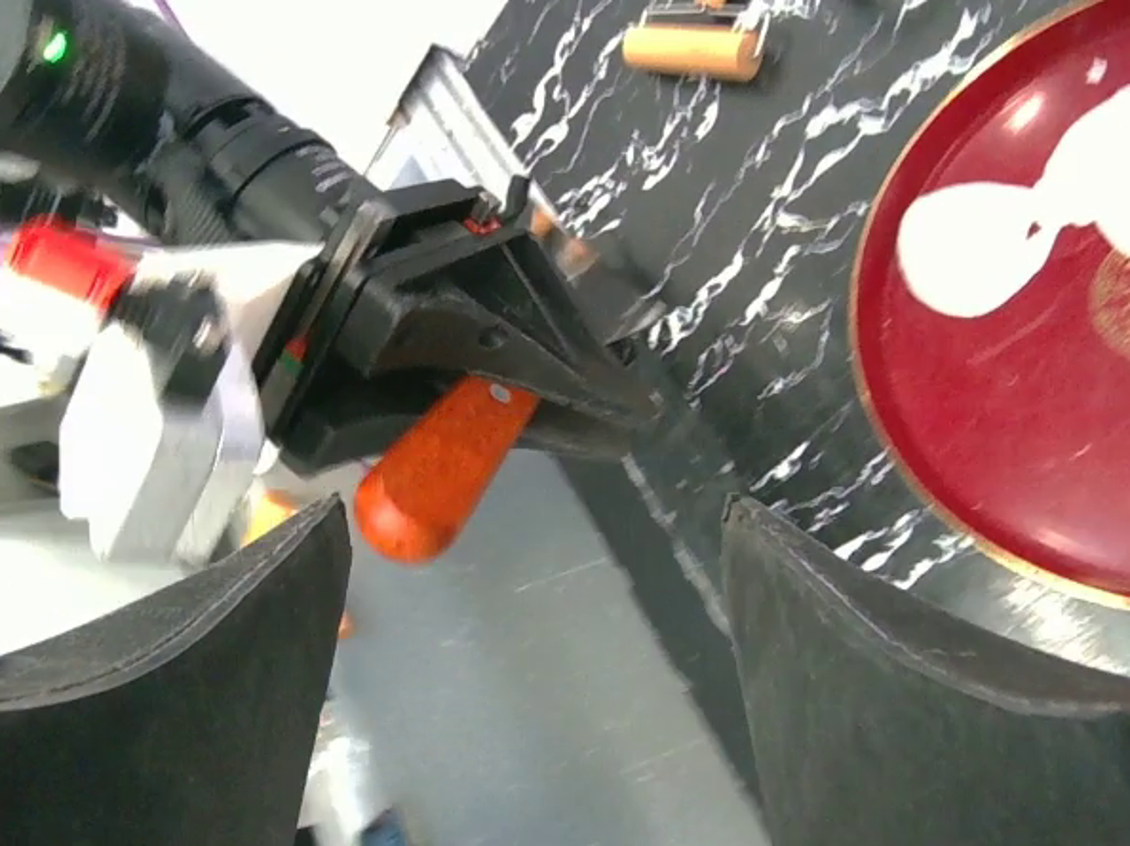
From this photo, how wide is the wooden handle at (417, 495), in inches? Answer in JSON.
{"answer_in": 1.0}
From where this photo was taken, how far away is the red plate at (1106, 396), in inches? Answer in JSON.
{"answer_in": 15.9}
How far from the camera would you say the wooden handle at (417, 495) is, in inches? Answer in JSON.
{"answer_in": 7.5}
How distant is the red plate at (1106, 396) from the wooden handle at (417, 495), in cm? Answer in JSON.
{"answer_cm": 37.3}
